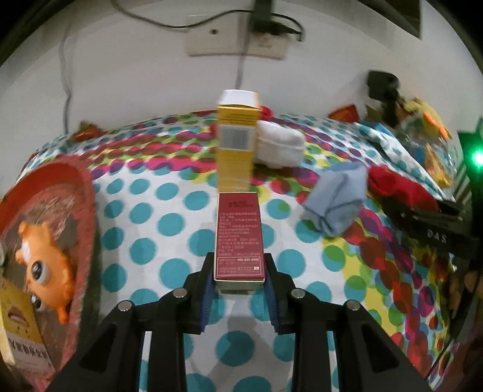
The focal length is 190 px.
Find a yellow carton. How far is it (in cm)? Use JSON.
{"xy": [238, 106], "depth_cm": 11.3}
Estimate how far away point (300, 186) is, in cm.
19.0
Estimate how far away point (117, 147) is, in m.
0.231
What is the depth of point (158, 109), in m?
0.286
